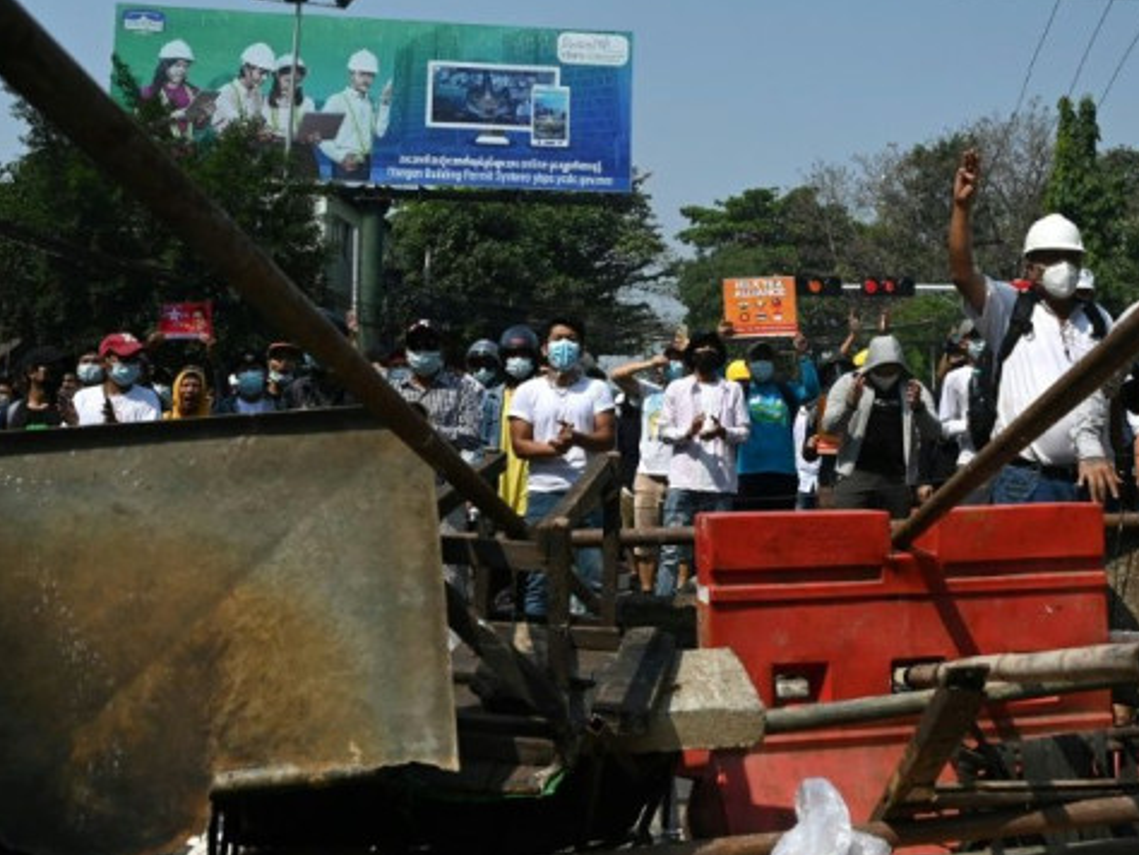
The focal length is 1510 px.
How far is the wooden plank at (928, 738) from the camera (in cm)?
319.5
